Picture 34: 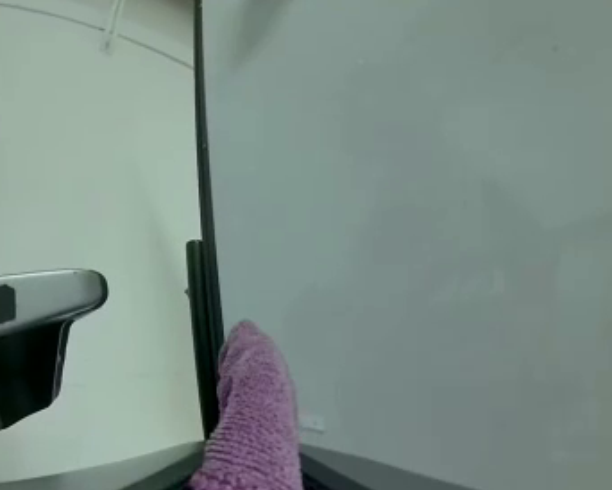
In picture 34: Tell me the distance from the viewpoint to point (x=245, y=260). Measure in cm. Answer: ~23.6 cm
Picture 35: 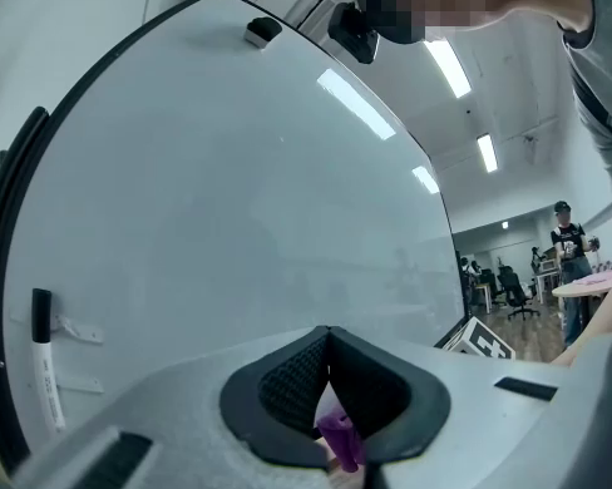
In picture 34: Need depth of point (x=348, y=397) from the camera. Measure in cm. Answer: ~16.3 cm
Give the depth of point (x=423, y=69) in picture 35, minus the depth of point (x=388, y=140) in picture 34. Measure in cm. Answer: 130.2 cm
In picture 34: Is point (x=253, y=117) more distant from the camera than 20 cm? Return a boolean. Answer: true
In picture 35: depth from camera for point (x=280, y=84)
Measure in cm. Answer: ~27.4 cm
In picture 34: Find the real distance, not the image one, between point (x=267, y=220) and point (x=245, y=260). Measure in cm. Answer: ~4.0 cm
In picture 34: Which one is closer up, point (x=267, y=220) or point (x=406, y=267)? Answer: point (x=406, y=267)
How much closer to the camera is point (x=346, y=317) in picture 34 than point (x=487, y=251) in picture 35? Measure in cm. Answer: 373.6 cm
